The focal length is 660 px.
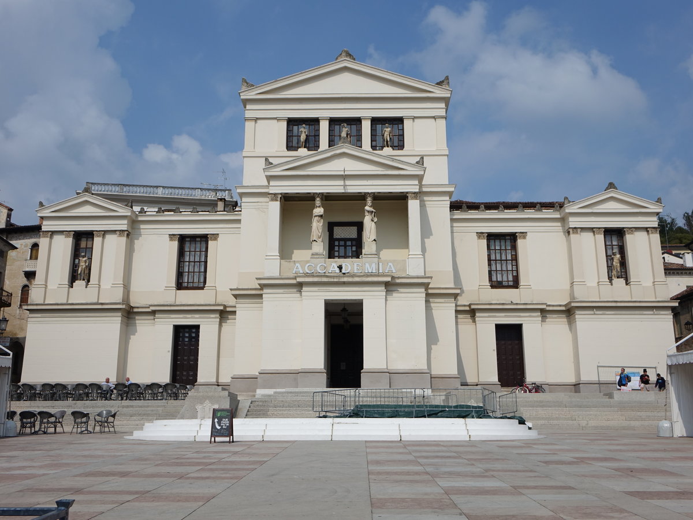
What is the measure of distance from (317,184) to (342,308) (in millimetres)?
6576

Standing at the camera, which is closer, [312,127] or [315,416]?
[315,416]

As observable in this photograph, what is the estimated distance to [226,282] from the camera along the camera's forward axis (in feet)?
122

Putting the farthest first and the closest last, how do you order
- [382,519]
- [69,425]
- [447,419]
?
[69,425] → [447,419] → [382,519]

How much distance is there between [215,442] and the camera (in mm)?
18625

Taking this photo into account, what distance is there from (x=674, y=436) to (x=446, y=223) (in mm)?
17506

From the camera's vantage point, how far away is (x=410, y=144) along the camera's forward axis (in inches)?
1468

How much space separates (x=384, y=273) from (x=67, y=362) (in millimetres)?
18191

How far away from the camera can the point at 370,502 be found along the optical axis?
8469 millimetres

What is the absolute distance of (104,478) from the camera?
11016 millimetres

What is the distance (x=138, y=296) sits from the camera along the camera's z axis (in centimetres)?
3741

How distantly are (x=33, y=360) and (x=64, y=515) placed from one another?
3470 cm

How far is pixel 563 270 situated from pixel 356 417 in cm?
2080

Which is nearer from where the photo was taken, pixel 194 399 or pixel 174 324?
pixel 194 399

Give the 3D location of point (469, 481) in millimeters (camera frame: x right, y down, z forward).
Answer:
(1946, 3512, 10414)

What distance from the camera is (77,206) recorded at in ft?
125

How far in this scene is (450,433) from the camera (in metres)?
19.5

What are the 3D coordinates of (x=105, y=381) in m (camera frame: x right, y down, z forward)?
(-12.91, 6.51, 35.16)

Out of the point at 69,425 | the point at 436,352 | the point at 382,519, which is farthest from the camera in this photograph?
the point at 436,352

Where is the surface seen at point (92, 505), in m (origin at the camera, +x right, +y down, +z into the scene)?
(-3.26, 3.15, 8.43)

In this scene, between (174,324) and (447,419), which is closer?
(447,419)

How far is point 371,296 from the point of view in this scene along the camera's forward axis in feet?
105

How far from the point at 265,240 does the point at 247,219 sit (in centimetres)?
164
